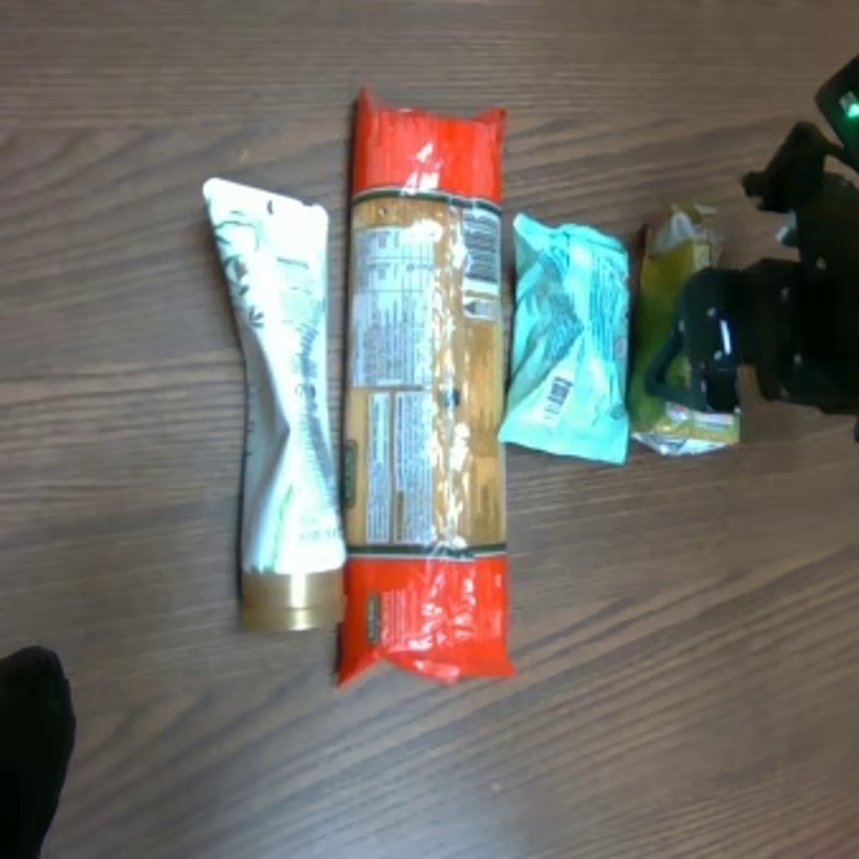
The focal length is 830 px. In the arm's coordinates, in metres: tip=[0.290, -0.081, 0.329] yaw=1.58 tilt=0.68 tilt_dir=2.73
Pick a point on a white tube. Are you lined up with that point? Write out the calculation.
White tube: at (270, 227)
Where the gripper would land if lowered straight down: (282, 570)
Error right in the picture ≈ -0.012 m
Error up in the picture ≈ 0.164 m
Picture right, in the arm's axes = (cos(yaw), sin(yaw)) = (cos(1.58), sin(1.58)) = (-0.009, 1.000)
Picture up, in the arm's axes = (-sin(yaw), cos(yaw)) = (-1.000, -0.009)
Move = error right · picture right + error up · picture up = -0.012 · (-0.009, 1.000) + 0.164 · (-1.000, -0.009) = (-0.164, -0.013) m
Goal = tip + move = (0.290, -0.081) + (-0.164, -0.013) = (0.126, -0.094) m
Distance to move = √((-0.164)² + (-0.013)²) = 0.165 m
Lined up (within 0.02 m)? 0.165 ≥ 0.02, so no
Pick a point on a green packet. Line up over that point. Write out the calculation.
Green packet: at (570, 346)
Where the gripper would land if lowered straight down: (282, 570)
Error right in the picture ≈ 0.145 m
Error up in the picture ≈ 0.116 m
Picture right, in the arm's axes = (cos(yaw), sin(yaw)) = (cos(1.58), sin(1.58)) = (-0.009, 1.000)
Picture up, in the arm's axes = (-sin(yaw), cos(yaw)) = (-1.000, -0.009)
Move = error right · picture right + error up · picture up = 0.145 · (-0.009, 1.000) + 0.116 · (-1.000, -0.009) = (-0.117, 0.144) m
Goal = tip + move = (0.290, -0.081) + (-0.117, 0.144) = (0.173, 0.063) m
Distance to move = √((-0.117)² + 0.144²) = 0.186 m
Lined up before moving (within 0.02 m)? 0.186 ≥ 0.02, so no
